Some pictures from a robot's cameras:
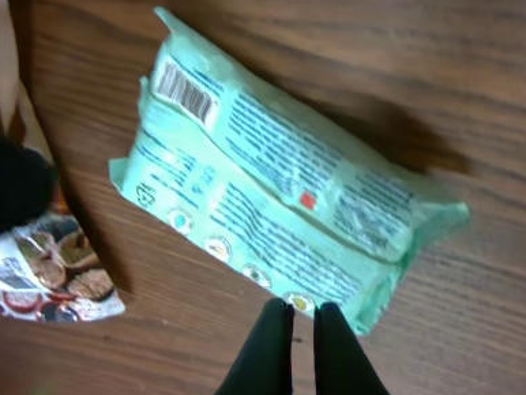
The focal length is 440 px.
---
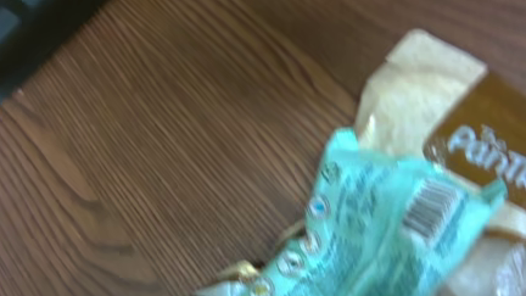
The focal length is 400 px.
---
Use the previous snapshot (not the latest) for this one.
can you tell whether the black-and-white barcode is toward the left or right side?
Left
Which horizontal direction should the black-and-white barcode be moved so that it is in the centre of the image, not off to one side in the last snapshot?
Left
